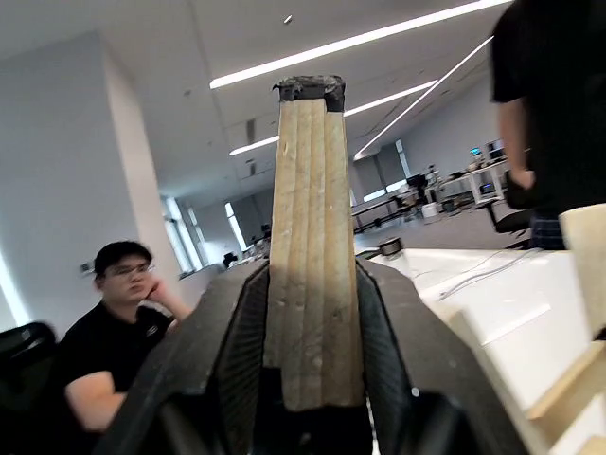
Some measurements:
<question>What is the true 3D distance from pixel (226, 281) to the wooden leg at (308, 246)?</question>
<answer>3.0cm</answer>
<question>Is pixel (108, 300) at a shallower depth than pixel (226, 281)?</question>
<answer>no</answer>
<question>For this image, determine the depth of pixel (383, 440).</question>
<answer>6.1cm</answer>
<question>does pixel (230, 294) exceed 9cm in distance from the camera</question>
<answer>no</answer>
<question>From where this photo was taken, how far away is the wooden leg at (308, 246)?</question>
<answer>9.4cm</answer>
<question>does pixel (144, 277) exceed 230cm in distance from the camera</question>
<answer>no</answer>
<question>For the log: distance between pixel (144, 277) and pixel (230, 294)?</question>
<answer>122.2cm</answer>
<question>Pixel (284, 380): less than 10cm from camera?</question>
<answer>yes</answer>
